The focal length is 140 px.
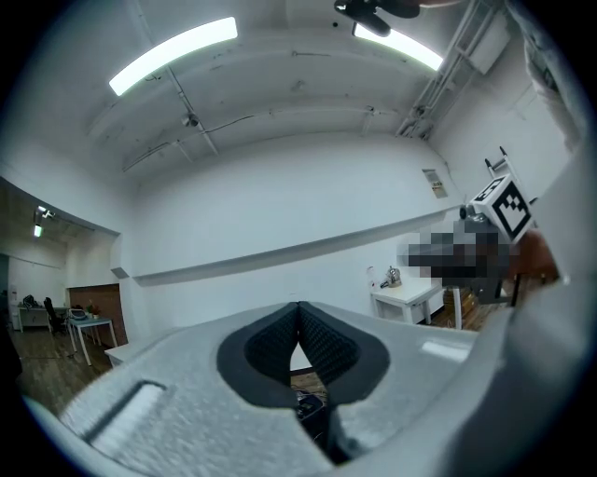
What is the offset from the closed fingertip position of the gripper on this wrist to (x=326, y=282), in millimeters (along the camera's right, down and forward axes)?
(309, 466, 1387)

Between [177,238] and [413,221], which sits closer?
[177,238]

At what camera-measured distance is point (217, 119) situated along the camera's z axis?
1.322 m

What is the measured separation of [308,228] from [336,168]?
91.6cm

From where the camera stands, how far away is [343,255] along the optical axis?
61.90 inches

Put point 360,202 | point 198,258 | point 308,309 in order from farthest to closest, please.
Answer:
point 360,202 > point 198,258 > point 308,309

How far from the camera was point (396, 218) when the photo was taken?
5.113 feet

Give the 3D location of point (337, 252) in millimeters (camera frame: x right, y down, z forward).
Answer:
(447, 186, 1582)

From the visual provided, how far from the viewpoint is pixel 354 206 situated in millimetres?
1570

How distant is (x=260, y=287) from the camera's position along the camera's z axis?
4.828 feet

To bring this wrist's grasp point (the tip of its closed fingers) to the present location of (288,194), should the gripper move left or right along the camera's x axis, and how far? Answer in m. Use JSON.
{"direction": "left", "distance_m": 0.118}

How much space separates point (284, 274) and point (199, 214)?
124.5 centimetres

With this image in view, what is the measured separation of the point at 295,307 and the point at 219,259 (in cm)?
155.1

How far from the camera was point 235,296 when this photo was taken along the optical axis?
4.715ft

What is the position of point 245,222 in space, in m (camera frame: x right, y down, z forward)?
(-0.574, -0.151, 1.487)

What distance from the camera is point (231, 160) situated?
169.1 cm

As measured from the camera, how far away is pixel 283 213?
152.1 centimetres

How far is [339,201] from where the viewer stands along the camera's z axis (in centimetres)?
157.6

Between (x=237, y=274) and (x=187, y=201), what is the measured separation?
3.784ft

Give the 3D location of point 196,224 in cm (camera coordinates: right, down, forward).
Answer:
(-121.0, -13.0, 146.3)

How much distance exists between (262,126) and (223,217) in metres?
1.317

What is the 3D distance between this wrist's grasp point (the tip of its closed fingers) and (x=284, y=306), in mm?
23

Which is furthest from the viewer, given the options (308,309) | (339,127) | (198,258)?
(339,127)

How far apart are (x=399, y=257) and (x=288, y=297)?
146.7 cm

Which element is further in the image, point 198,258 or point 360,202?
point 360,202

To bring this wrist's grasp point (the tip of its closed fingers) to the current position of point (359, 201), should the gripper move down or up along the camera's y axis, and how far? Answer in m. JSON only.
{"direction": "up", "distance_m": 0.465}

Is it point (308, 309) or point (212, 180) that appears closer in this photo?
point (308, 309)
